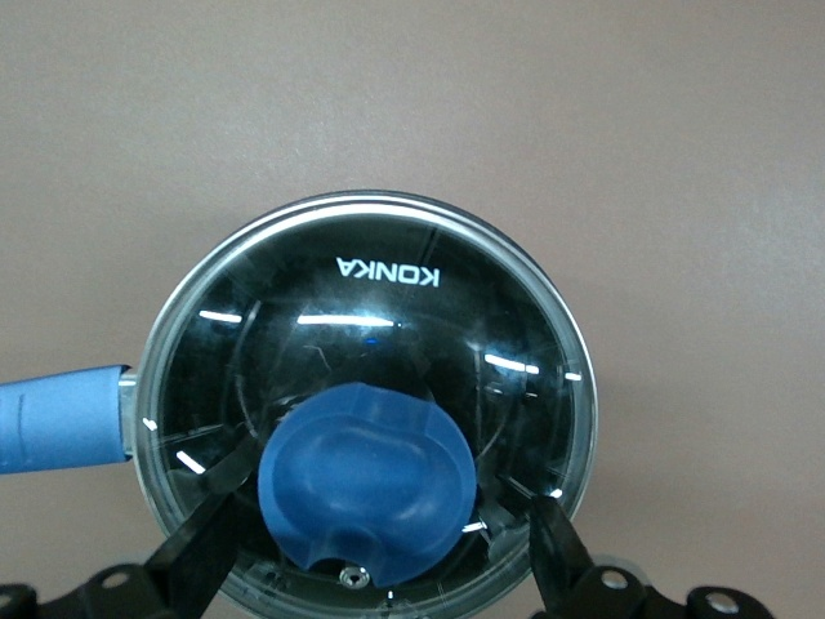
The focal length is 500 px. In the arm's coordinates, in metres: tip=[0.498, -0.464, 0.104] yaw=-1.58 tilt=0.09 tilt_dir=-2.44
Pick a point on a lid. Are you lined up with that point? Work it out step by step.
Lid: at (356, 315)
Where the gripper would land: (385, 504)
Offset right in the picture ≈ -0.009 m
Offset up in the picture ≈ 0.060 m
Picture right, in the arm's axes = (cos(yaw), sin(yaw)) = (cos(-1.58), sin(-1.58)) = (-0.009, -1.000)
Picture up, in the arm's axes = (-sin(yaw), cos(yaw)) = (1.000, -0.009)
Move = offset right × picture right + offset up × picture up = -0.009 × (-0.009, -1.000) + 0.060 × (1.000, -0.009) = (0.060, 0.008) m
Target = tip + move = (0.498, -0.464) + (0.060, 0.008) = (0.558, -0.456) m
Length of the move = √(0.060² + 0.008²) = 0.061 m
Lined up (within 0.02 m)? 0.061 ≥ 0.02, so no
